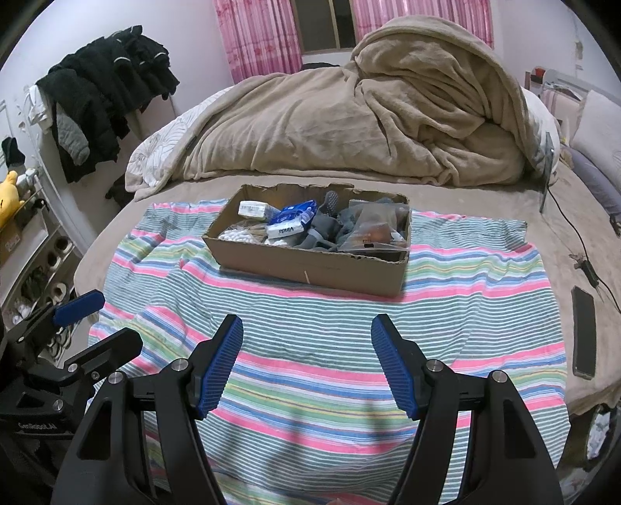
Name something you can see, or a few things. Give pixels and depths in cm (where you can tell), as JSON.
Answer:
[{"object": "heaped tan blanket", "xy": [369, 128], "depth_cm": 44.8}, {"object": "black cable", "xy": [583, 244]}, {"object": "blue-and-white tissue pack", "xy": [289, 225], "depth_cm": 29.5}, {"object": "white packet", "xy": [254, 211], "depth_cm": 32.4}, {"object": "dark phone", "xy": [584, 338]}, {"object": "striped cloth", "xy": [311, 350], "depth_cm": 24.3}]

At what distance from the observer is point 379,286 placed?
0.257 metres

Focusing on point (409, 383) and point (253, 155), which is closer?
point (409, 383)

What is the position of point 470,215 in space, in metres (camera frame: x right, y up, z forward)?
(0.323, 0.078, 0.389)

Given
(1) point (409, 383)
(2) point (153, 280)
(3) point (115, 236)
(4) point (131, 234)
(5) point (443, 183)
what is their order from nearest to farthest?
(1) point (409, 383)
(2) point (153, 280)
(4) point (131, 234)
(5) point (443, 183)
(3) point (115, 236)

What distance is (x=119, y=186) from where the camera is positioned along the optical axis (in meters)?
1.321

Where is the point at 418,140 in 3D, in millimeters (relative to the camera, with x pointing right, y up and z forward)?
(246, 251, 442)

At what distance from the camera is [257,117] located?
53.8cm

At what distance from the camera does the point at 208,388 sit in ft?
0.227

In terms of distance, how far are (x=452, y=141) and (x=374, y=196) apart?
303 mm

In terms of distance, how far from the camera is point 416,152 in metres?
0.432

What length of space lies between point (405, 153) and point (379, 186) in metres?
0.093

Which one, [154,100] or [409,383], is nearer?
[409,383]

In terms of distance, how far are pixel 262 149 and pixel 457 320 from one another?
1.702 feet

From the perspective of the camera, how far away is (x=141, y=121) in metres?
1.238

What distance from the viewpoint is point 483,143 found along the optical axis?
393 millimetres

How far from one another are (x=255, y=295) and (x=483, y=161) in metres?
0.539

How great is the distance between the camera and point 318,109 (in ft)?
1.540
